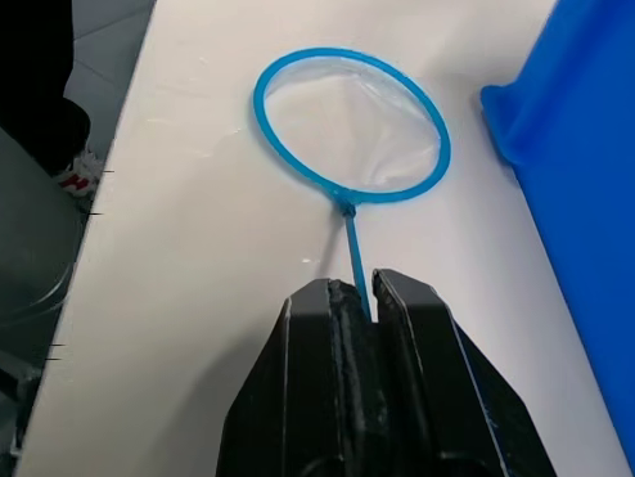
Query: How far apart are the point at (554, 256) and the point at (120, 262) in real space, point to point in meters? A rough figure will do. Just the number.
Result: 0.14
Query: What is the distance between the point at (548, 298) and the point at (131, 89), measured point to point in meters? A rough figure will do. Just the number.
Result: 0.16
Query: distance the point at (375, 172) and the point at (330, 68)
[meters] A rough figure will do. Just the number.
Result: 0.06
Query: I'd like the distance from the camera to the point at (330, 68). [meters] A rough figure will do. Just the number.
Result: 0.20
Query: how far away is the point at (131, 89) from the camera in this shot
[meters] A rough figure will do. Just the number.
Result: 0.17
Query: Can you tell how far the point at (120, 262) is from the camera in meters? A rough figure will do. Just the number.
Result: 0.13
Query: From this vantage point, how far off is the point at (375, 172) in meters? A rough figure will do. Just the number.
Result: 0.17
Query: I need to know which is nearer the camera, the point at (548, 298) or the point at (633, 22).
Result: point at (633, 22)
